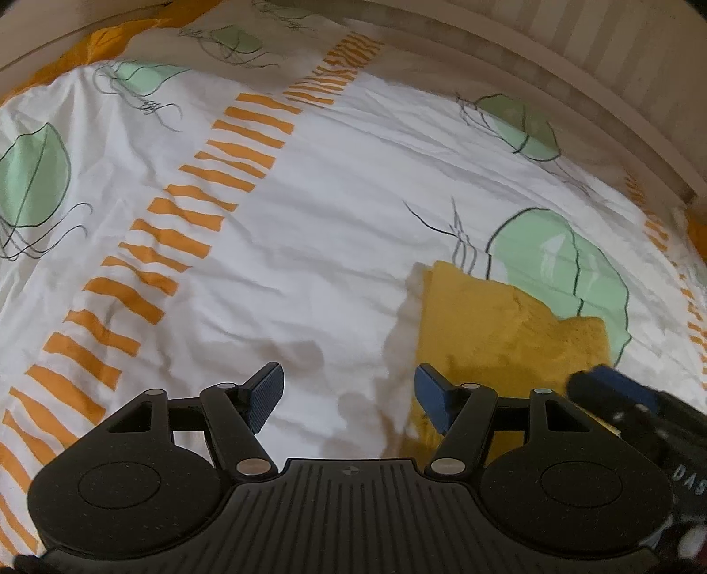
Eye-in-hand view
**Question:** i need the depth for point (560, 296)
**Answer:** 32.8 centimeters

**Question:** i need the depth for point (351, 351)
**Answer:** 23.9 centimeters

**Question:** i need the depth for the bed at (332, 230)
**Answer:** 30.7 centimeters

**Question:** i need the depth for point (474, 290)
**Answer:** 30.3 centimeters

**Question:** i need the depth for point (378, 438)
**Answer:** 20.5 centimeters

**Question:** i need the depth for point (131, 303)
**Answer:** 21.8 centimeters

